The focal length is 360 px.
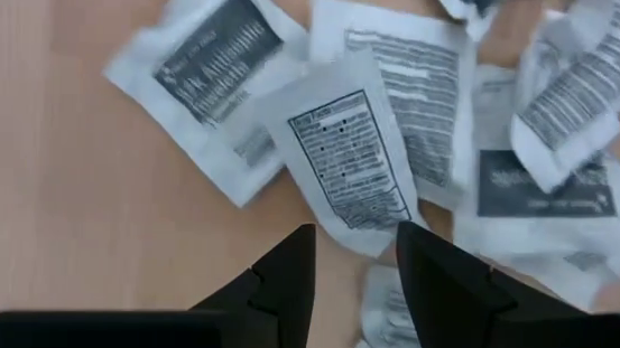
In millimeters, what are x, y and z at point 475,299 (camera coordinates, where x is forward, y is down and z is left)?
(61, 21, -28)

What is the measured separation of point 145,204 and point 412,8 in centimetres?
9.6

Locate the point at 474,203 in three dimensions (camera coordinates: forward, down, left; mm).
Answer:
(101, 8, -47)

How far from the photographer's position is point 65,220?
0.370 feet

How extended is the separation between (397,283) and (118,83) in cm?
10.0

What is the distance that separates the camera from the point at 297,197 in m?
0.11

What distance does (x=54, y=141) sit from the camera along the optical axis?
4.26 inches

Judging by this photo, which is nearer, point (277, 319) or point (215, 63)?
point (277, 319)

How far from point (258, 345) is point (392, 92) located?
2.88 inches

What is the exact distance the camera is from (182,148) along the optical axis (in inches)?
4.24

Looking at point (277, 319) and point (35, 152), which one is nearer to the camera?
point (277, 319)

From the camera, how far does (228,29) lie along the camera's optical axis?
3.84 inches

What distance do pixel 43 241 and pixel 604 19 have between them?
0.17 metres

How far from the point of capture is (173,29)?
0.10 meters

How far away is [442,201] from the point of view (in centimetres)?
10.2

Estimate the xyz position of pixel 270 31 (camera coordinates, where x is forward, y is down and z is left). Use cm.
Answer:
(9.8, -3.8, 1.1)

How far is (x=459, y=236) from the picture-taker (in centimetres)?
10.4

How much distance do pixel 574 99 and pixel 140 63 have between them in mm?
117

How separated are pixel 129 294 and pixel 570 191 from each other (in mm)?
137

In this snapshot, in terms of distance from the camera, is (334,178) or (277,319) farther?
(334,178)

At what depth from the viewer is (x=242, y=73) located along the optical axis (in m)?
0.10
